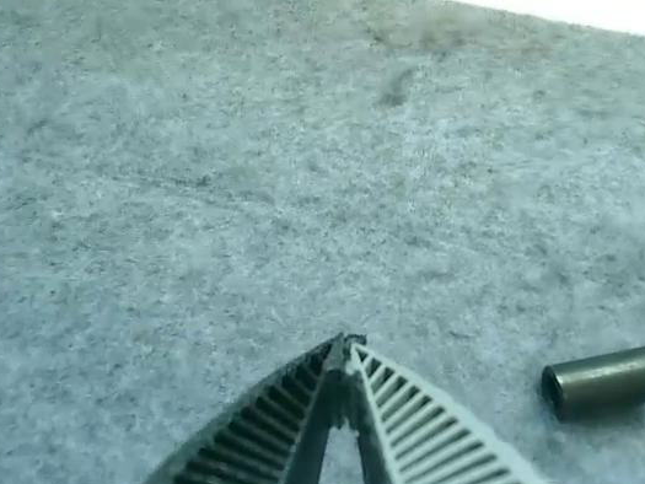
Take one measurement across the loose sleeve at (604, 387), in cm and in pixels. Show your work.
Real size ≈ 1.6 cm
Edges: (598, 355), (609, 408)
Size in the image = √((609 - 598)² + (408 - 355)²) = 54 px
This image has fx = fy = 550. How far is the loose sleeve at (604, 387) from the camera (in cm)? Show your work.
Distance = focal length · real size / size in the image = 550 · 1.6 / 54 = 16.3 cm
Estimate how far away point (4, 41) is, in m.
0.286
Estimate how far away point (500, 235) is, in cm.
21.7
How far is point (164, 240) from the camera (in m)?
0.220
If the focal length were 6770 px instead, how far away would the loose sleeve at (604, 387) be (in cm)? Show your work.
Distance = focal length · real size / size in the image = 6770 · 1.6 / 54 = 200.6 cm
